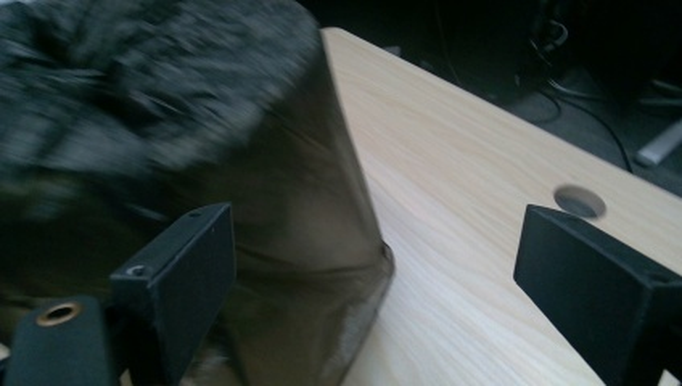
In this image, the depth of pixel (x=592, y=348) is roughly 7.2 cm.
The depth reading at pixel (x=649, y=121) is 161.2 cm.
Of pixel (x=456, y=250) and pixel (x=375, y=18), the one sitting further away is pixel (x=375, y=18).
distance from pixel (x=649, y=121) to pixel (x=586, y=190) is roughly 173.5 cm
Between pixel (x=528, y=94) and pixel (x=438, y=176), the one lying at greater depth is pixel (x=528, y=94).
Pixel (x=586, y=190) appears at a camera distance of 37.3 cm.
